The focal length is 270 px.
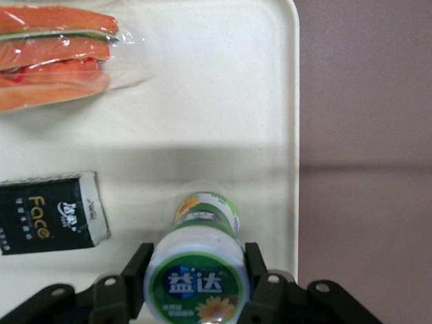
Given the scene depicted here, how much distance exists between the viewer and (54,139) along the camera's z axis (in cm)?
20.5

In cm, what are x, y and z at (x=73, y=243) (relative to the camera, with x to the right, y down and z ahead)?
(-10.2, 5.9, 19.0)

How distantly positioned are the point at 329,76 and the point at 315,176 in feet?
0.242

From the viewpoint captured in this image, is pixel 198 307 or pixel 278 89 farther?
pixel 278 89

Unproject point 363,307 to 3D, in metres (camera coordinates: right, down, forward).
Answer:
(0.049, 0.049, 0.087)

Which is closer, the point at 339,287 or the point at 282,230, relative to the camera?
the point at 339,287

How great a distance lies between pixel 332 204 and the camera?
8.15 inches

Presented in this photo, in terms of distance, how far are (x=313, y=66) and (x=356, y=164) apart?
81 mm

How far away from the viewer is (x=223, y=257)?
0.129 m

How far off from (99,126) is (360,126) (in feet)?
0.638

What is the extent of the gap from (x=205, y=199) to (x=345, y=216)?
11.2 cm

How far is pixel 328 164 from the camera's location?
20.1 cm

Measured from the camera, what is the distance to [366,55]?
0.602 ft

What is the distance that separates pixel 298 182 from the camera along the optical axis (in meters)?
0.201

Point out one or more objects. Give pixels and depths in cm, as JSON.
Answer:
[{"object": "pack", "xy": [49, 213], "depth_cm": 18.5}, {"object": "green gum", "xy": [199, 268], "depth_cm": 13.0}, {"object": "sandwich", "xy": [53, 54], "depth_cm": 14.7}, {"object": "tray", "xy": [221, 120], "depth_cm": 19.6}]

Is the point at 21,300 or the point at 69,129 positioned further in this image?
the point at 21,300

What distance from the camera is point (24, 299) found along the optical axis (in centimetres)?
23.8

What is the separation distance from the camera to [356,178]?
0.202m
